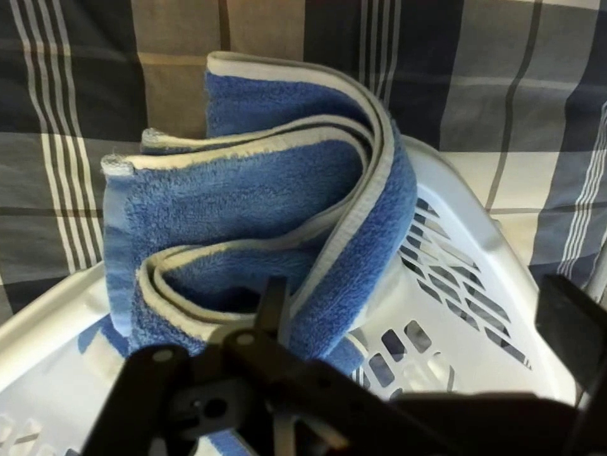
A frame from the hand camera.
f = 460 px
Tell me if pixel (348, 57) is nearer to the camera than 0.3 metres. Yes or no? no
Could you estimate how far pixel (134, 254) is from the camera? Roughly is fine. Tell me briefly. About 0.26 metres from the camera.
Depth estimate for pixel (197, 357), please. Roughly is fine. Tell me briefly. Estimated at 0.11 metres.
